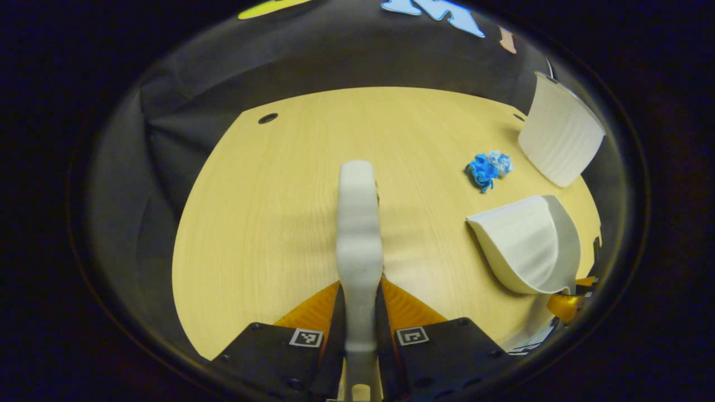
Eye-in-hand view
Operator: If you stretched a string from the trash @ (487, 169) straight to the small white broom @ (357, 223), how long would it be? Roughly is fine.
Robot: 22 cm.
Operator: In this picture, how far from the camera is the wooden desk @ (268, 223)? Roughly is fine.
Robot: 21 cm.
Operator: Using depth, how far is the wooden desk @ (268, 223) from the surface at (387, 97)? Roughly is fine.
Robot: 45 cm.
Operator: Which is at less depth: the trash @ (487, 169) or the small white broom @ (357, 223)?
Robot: The small white broom.
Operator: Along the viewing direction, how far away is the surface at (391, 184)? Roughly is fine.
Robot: 23 cm.
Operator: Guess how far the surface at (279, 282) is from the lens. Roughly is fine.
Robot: 17 cm.
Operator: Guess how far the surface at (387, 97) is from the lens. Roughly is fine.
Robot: 40 cm.
